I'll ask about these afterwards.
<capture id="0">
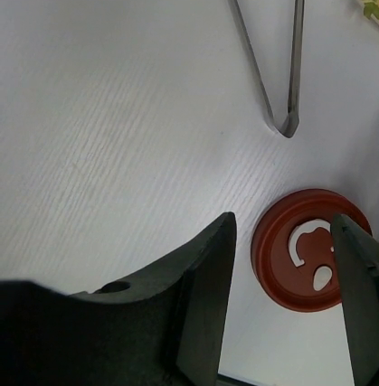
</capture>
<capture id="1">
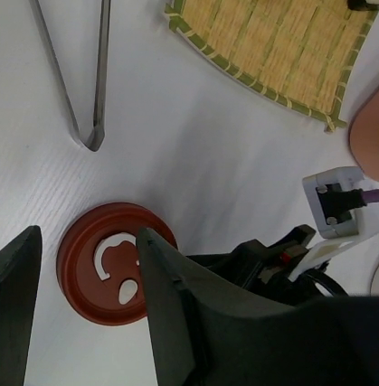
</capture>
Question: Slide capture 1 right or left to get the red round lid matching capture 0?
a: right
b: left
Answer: a

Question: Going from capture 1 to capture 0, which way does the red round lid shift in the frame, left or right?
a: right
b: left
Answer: a

